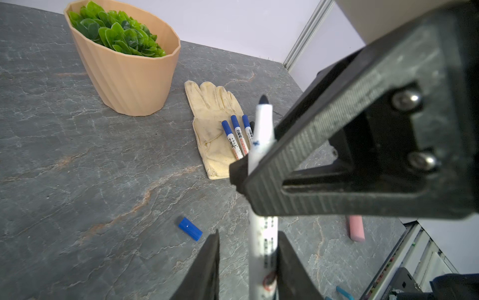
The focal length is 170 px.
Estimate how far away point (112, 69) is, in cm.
21.9
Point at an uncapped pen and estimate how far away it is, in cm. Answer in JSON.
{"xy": [261, 135], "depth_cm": 7.2}
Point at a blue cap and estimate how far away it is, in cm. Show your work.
Location: (189, 228)
Edges: (181, 221), (200, 237)
Size in pixels = √((200 - 181)² + (237 - 221)²) = 25 px
Actual size ≈ 3.4 cm
Depth = focal length · actual size / size in pixels = 170 · 3.4 / 25 = 23.1 cm
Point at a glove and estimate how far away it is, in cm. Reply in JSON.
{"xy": [212, 104], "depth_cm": 39.7}
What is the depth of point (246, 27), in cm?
58.6
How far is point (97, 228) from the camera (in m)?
0.203
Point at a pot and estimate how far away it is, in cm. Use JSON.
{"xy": [124, 70], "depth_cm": 22.1}
